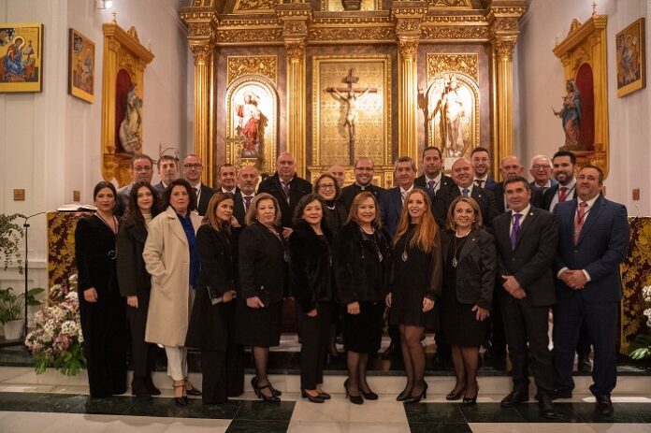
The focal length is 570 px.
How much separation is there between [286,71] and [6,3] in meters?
5.67

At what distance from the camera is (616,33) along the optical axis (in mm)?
7266

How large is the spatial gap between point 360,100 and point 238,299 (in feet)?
25.2

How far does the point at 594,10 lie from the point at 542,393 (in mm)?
5752

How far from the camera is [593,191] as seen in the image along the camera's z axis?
4215 millimetres

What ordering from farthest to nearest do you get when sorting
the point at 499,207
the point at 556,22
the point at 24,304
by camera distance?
the point at 556,22 > the point at 24,304 > the point at 499,207

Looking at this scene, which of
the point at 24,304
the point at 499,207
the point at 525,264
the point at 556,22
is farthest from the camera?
the point at 556,22

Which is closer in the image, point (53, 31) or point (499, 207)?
point (499, 207)

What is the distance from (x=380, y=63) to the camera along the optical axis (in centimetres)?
1138

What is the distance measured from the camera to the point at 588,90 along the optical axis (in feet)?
27.3

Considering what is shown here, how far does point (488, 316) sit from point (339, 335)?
1746mm

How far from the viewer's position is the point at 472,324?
13.9ft

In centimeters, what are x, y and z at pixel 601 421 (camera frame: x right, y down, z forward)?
(197, 146, 405)

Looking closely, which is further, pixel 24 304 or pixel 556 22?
pixel 556 22

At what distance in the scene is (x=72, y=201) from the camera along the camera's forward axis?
265 inches

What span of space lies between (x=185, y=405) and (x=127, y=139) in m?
5.00

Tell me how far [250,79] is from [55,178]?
225 inches

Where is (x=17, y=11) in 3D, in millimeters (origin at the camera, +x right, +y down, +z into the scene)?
(-3534, -2349, 6516)

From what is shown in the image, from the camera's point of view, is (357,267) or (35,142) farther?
(35,142)

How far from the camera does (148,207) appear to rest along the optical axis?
454 centimetres

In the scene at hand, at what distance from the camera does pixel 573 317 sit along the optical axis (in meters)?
4.25

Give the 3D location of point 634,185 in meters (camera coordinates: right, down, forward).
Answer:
(3.65, -0.36, 6.71)

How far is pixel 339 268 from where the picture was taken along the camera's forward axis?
4.29 m
